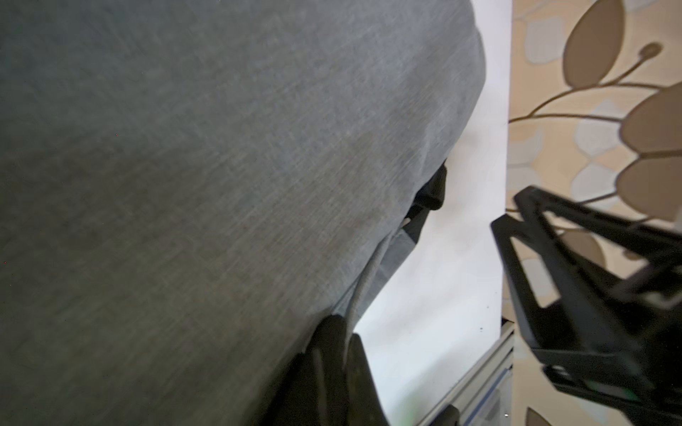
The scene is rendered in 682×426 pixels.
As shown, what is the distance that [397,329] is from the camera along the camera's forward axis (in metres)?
0.213

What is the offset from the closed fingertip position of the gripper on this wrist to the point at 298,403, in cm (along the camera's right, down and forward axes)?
(-1.1, -0.3, -3.3)

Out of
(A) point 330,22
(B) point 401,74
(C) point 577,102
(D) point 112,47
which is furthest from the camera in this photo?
(C) point 577,102

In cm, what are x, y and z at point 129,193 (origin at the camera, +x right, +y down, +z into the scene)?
(-5.3, -0.4, 6.0)

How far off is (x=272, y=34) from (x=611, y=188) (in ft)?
1.478

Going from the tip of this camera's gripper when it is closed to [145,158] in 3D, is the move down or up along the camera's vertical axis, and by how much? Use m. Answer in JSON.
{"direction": "up", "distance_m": 0.063}

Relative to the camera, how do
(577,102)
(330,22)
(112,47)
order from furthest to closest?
(577,102) → (330,22) → (112,47)

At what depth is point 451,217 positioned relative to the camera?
0.261 meters

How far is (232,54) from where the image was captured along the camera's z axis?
6.8 cm

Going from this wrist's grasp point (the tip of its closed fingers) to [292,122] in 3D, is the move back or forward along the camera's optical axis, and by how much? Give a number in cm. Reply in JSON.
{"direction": "back", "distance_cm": 1.8}

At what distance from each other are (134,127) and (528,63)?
50.3 cm

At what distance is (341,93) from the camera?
3.47 inches

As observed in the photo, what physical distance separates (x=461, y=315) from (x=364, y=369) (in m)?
0.266

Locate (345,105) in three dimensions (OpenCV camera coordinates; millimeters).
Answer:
(2, -38, 90)

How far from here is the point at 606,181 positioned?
0.317 meters

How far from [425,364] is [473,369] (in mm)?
124

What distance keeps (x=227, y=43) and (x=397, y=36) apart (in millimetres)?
76

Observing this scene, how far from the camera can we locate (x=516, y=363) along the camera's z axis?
415 millimetres

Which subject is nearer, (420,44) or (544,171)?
(420,44)

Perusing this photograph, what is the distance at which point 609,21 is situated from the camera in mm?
304

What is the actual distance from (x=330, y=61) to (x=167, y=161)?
0.198 ft

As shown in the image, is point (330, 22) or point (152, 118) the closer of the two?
point (152, 118)

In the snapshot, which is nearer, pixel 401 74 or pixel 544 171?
pixel 401 74

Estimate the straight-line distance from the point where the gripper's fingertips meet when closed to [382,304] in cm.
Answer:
11.2

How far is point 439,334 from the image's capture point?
259 millimetres

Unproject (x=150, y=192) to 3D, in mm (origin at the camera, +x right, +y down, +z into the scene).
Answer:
(-49, -5, 62)

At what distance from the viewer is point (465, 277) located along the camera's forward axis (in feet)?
0.949
